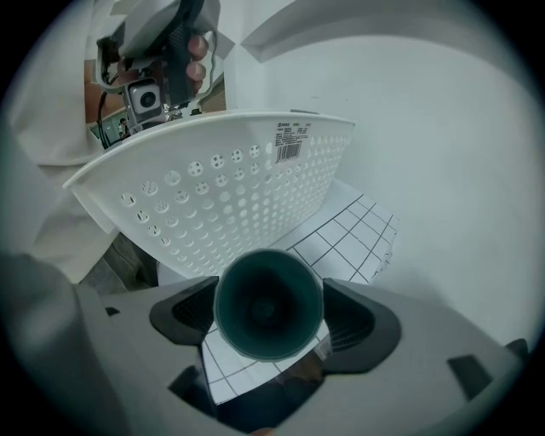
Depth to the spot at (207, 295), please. Its depth is about 0.065 m.
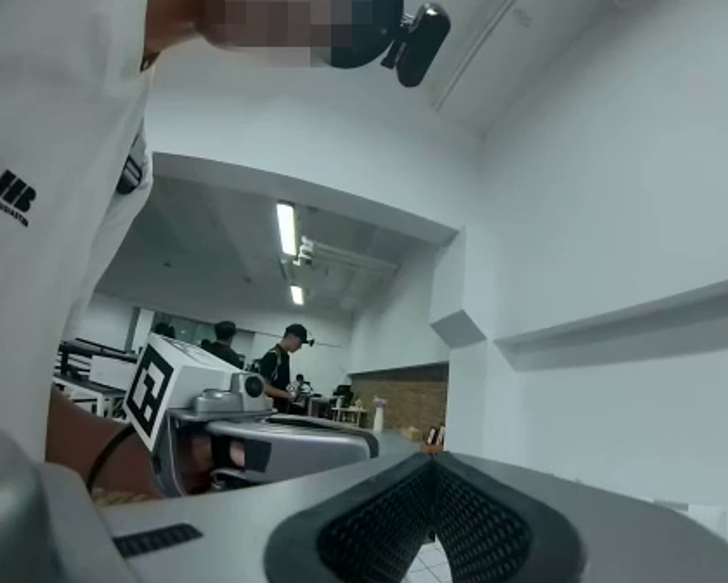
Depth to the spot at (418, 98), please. Its depth is about 1.920 m.
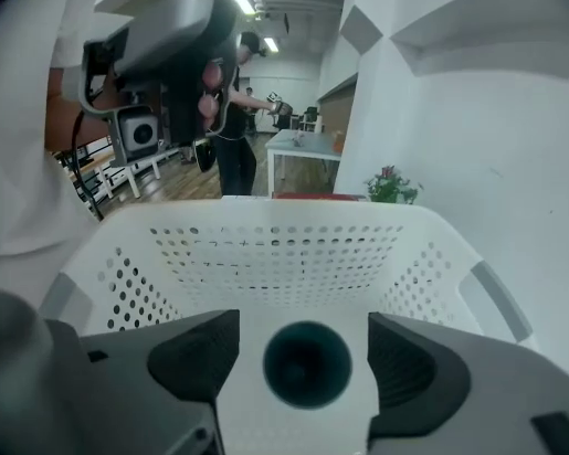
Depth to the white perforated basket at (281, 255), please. Its depth is about 0.183 m.
